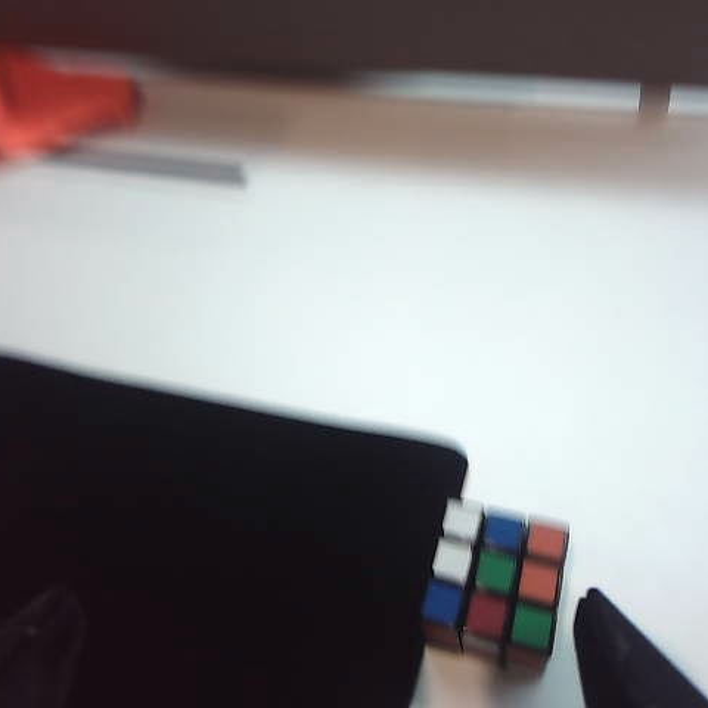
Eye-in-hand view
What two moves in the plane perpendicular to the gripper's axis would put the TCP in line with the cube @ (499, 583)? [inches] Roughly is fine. right: 2, down: 6
